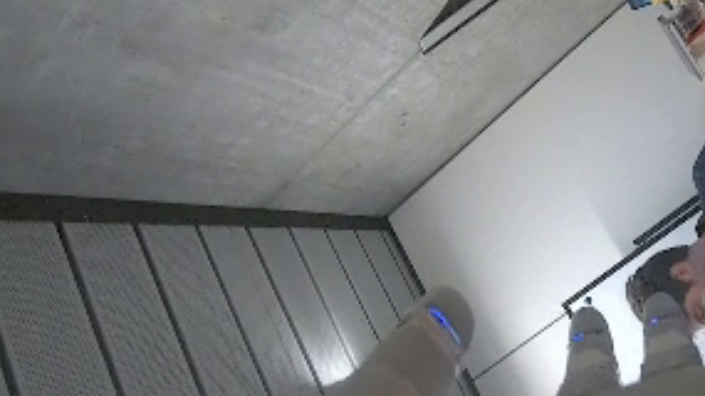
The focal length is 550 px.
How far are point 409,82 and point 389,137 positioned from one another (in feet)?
0.976

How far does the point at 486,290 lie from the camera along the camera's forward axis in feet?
8.119

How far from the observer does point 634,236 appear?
2.027 m

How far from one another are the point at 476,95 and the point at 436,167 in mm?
478

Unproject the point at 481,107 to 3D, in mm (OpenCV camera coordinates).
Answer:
(559, -361, 2343)

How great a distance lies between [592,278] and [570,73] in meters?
0.832

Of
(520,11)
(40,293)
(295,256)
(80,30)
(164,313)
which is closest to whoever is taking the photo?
(80,30)

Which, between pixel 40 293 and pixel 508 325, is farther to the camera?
pixel 508 325

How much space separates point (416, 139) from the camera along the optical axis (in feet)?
7.661

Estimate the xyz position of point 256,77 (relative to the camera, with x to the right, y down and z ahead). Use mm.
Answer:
(-239, -302, 1687)

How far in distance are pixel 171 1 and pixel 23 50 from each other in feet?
0.946

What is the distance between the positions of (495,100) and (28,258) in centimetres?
163.5

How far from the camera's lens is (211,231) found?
204.3 centimetres

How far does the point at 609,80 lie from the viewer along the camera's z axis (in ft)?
7.050

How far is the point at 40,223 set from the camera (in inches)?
66.56

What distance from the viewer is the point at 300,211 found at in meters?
2.417

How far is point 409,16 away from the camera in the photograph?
171.9 cm

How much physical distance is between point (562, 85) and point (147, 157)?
1575 mm

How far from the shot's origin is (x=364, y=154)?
2264mm

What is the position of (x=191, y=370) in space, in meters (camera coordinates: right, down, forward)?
(-0.415, 0.444, 1.699)

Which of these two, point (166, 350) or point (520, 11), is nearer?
point (166, 350)

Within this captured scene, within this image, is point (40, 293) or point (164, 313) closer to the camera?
point (40, 293)

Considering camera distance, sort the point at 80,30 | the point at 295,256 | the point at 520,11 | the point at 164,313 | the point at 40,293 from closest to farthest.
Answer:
the point at 80,30 < the point at 40,293 < the point at 164,313 < the point at 520,11 < the point at 295,256
